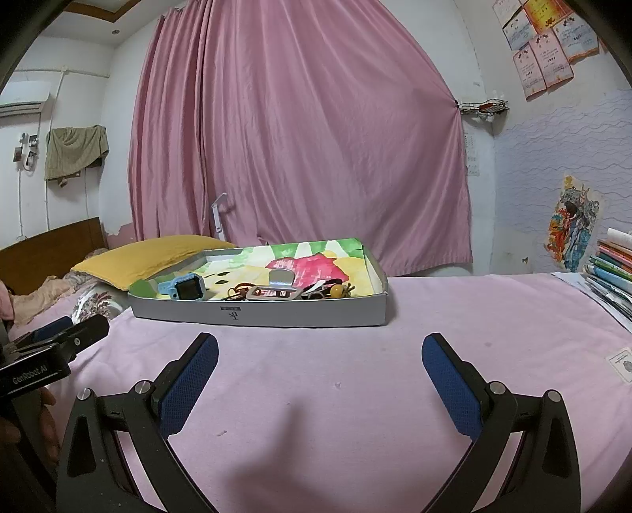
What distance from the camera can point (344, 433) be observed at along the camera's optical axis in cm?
12.7

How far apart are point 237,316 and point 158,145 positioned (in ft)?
6.112

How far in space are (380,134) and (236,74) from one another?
1022 millimetres

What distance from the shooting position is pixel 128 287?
1.488ft

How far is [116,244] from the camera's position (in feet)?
6.071

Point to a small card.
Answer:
(624, 363)

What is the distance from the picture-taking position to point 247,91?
1179 mm

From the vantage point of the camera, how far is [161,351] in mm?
204

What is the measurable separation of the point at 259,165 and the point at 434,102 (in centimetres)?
111.2

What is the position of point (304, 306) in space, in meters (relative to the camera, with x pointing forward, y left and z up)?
(0.236, 0.013, -0.039)

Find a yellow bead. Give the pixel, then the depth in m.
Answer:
(336,291), 0.284 m

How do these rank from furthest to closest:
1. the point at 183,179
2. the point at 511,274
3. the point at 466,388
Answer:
the point at 183,179 > the point at 511,274 > the point at 466,388

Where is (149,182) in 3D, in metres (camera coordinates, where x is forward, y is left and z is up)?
(1.497, 1.322, 0.659)

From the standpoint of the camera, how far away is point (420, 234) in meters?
1.288

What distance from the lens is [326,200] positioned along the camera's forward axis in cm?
134.0

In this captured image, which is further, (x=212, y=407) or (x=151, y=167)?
(x=151, y=167)

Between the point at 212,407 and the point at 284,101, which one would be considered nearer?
the point at 212,407

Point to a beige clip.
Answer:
[273, 293]

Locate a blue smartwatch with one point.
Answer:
[184, 287]

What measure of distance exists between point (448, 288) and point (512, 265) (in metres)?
1.150

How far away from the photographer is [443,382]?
8.3cm
